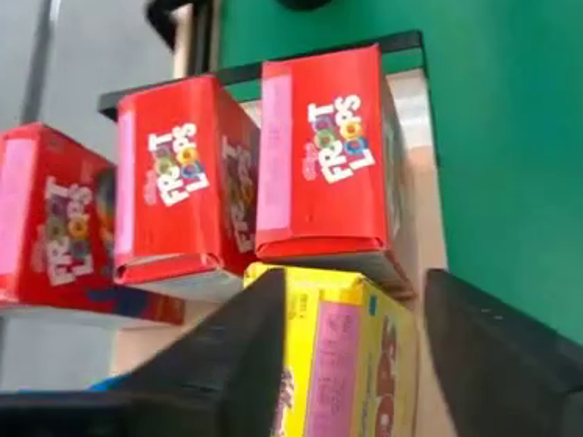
camera depth of the yellow box ... 13.9 cm.
the surface at (550, 174) → the surface at (580, 17) length ... 14.7 cm.
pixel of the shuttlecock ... No shuttlecock in view.
distance the surface at (346, 365) to the surface at (371, 241) ... 3.7 cm.
